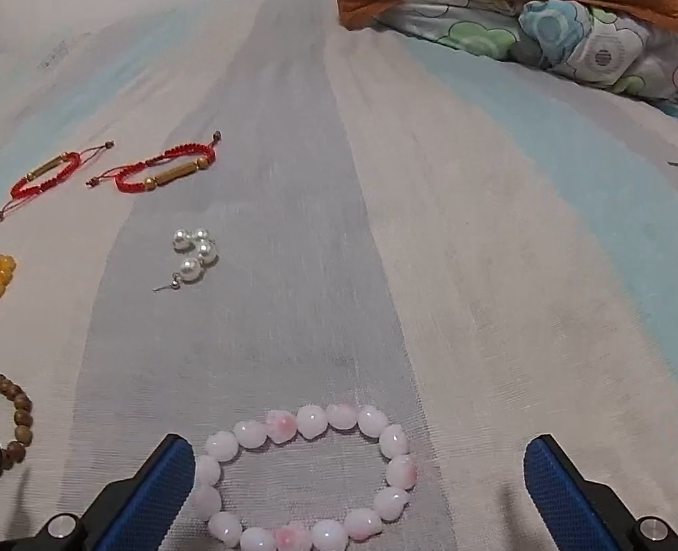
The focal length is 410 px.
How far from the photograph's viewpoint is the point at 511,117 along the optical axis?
0.38m

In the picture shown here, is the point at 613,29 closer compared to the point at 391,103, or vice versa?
the point at 391,103

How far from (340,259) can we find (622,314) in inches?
6.12

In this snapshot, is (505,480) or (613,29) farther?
(613,29)

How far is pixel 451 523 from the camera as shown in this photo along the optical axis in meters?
0.12

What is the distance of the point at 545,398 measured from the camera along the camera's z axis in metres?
0.15

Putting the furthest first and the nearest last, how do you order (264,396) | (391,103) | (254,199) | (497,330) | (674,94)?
(674,94), (391,103), (254,199), (497,330), (264,396)

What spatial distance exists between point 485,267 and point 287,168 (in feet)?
0.48

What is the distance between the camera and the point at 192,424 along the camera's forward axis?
14.3 cm

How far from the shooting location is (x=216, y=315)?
182 mm

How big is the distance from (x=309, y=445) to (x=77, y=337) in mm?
125

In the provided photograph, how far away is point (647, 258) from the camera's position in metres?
0.22

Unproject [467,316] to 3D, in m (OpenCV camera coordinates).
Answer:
(0.059, 0.018, 0.182)

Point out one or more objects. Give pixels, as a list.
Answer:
- pink bead bracelet (306, 480)

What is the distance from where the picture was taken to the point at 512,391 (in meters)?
0.15

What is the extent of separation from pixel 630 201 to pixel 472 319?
0.21m

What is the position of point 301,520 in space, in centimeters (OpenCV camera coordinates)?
(-1.4, 8.0, 11.9)

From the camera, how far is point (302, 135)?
0.31 meters
